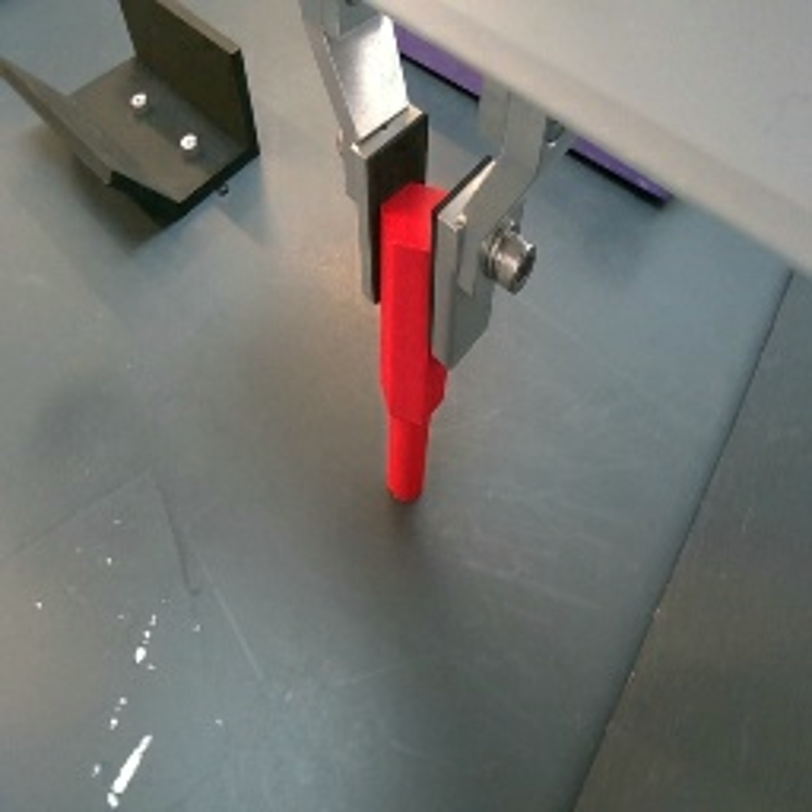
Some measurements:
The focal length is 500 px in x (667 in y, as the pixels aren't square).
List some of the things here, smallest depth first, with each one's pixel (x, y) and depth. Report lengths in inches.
black angled bracket: [169, 125]; 11.9 in
purple flat panel: [420, 52]; 13.1 in

